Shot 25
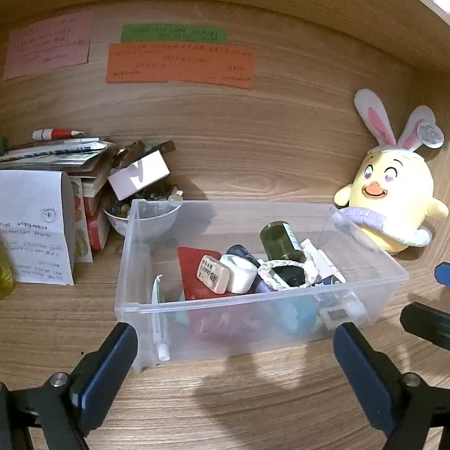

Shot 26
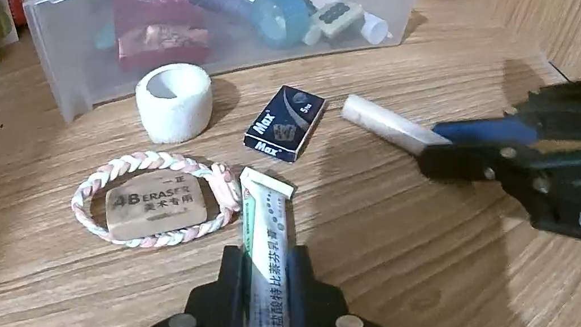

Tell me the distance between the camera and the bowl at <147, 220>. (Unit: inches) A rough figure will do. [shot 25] 11 inches
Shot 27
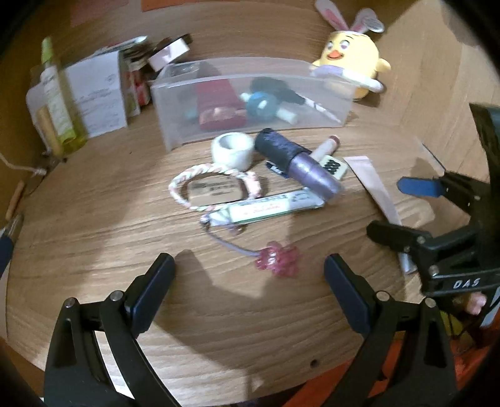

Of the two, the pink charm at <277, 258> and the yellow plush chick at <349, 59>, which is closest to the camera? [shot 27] the pink charm
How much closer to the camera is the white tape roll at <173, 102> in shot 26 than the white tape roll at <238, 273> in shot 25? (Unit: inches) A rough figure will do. 3 inches
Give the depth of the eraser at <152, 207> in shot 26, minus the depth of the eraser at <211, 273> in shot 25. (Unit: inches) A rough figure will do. -4 inches
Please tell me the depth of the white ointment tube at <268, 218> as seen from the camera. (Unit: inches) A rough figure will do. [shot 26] 5 inches
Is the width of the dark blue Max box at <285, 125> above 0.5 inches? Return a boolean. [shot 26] true
